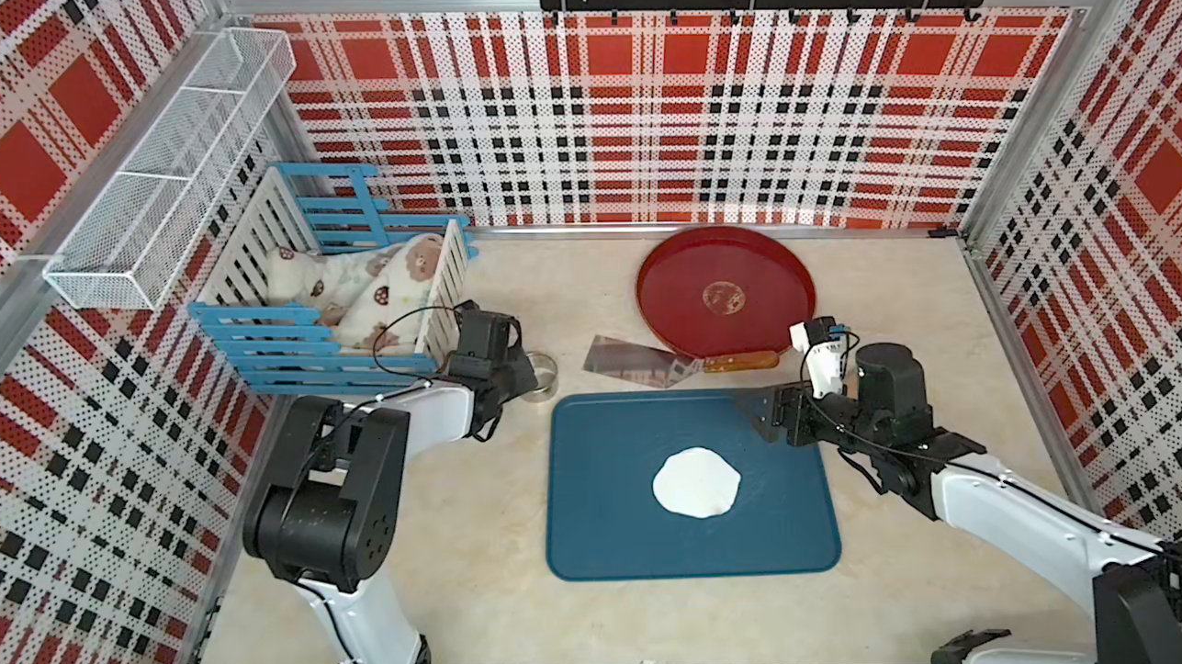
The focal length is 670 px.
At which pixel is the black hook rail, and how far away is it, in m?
(908, 0), 0.905 m
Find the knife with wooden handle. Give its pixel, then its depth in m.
(664, 368), 1.053 m
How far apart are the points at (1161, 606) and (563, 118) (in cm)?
95.1
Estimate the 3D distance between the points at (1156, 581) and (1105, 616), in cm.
5.5
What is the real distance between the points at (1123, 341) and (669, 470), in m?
0.641
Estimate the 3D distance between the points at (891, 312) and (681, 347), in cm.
36.7
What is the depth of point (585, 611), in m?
0.823
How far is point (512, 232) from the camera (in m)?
1.316
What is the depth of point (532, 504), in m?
0.909
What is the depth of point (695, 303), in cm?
112.8
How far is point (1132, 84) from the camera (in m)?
0.890
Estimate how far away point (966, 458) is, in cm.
61.9
